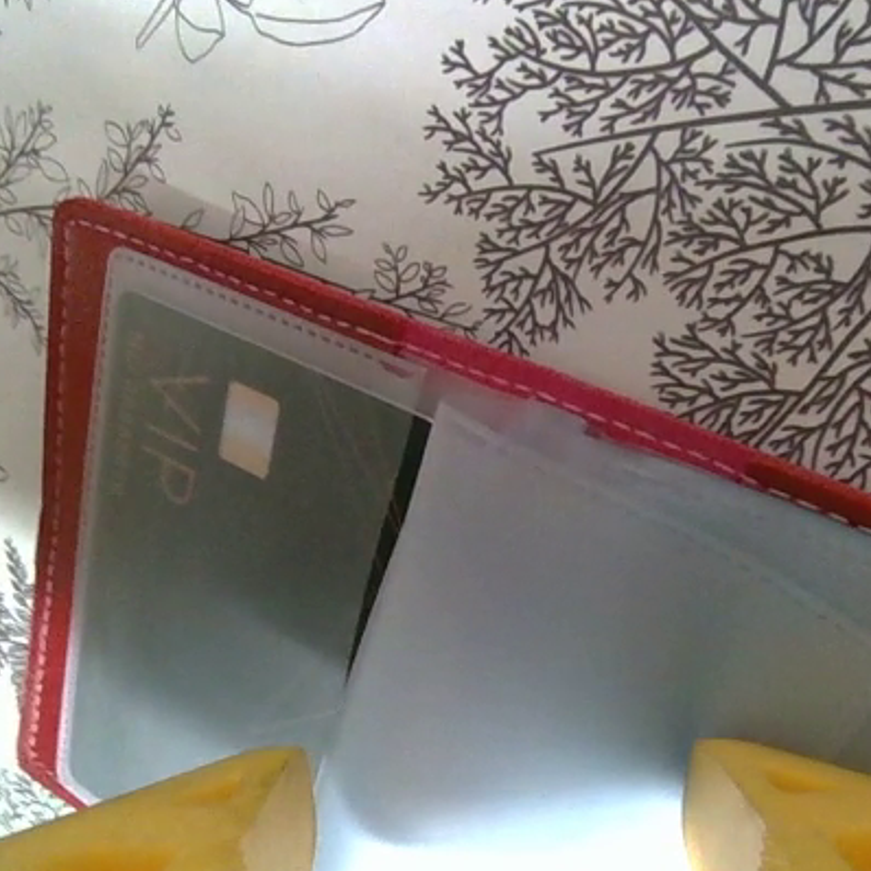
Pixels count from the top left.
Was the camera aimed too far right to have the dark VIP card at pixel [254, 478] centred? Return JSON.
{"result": "yes"}
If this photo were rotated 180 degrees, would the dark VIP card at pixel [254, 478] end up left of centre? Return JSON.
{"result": "no"}
